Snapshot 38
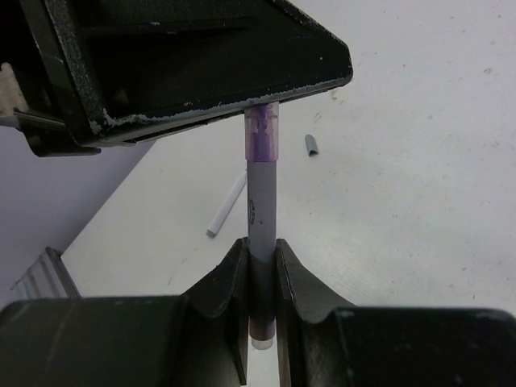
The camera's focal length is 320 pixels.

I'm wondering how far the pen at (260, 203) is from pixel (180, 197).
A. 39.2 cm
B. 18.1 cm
A. 39.2 cm
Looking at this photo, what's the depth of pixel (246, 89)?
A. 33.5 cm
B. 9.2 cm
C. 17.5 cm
B. 9.2 cm
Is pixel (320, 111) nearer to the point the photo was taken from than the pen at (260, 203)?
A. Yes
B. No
B. No
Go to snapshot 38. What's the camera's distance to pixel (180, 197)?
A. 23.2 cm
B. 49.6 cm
B. 49.6 cm
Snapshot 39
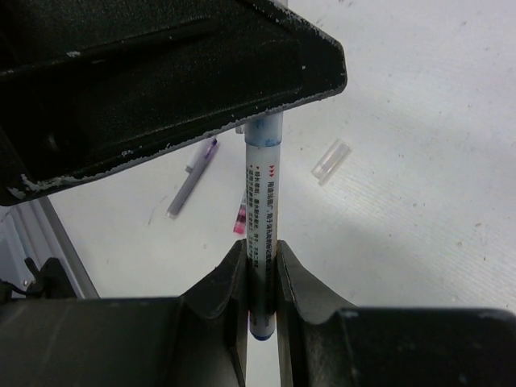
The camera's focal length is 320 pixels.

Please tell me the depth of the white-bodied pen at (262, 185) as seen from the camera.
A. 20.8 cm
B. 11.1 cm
B. 11.1 cm
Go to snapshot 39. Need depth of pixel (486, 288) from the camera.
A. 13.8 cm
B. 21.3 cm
B. 21.3 cm
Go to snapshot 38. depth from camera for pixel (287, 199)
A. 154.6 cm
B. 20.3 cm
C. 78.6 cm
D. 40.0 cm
D. 40.0 cm
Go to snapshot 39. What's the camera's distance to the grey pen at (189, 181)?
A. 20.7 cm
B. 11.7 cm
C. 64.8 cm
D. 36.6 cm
D. 36.6 cm
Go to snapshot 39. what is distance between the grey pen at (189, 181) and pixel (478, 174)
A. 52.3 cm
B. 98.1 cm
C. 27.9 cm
C. 27.9 cm
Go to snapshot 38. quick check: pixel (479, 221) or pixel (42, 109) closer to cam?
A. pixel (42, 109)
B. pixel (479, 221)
A. pixel (42, 109)
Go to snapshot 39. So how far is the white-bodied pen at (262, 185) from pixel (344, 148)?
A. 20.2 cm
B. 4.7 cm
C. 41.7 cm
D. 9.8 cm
A. 20.2 cm
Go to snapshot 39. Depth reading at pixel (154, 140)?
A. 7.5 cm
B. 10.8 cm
A. 7.5 cm
